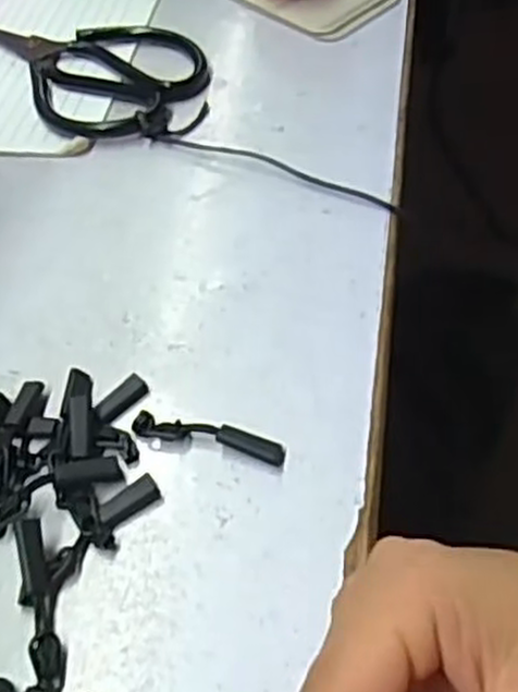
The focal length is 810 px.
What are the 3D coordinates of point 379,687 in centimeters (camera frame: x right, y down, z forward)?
(2.6, 7.4, 20.0)

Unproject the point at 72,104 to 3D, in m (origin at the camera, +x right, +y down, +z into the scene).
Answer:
(-0.110, -0.143, 0.453)

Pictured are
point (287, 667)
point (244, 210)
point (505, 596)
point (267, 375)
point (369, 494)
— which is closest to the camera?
point (505, 596)

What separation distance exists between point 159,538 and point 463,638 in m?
0.122

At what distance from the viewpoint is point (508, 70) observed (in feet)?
5.395

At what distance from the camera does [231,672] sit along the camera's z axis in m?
0.270

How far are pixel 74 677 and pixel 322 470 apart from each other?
105 mm

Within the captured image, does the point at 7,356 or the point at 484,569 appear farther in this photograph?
the point at 7,356

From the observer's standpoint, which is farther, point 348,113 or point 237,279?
point 348,113

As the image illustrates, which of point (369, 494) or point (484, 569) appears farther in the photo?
point (369, 494)

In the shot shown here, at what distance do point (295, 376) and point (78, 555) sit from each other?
104 millimetres

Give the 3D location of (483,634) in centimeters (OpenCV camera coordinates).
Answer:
(5.2, 6.5, 20.8)

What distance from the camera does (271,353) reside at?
0.338 m

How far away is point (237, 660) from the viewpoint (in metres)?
0.272

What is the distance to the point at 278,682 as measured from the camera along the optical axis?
0.267m

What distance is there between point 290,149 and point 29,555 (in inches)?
8.91

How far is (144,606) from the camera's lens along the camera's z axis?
0.932 feet

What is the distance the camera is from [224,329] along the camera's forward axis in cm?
34.6

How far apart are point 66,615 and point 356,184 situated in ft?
0.723

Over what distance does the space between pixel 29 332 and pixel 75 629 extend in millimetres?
128

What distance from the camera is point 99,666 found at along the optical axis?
27.5 cm

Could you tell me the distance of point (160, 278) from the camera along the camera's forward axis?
369mm

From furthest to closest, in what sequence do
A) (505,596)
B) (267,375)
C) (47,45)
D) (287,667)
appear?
(47,45)
(267,375)
(287,667)
(505,596)
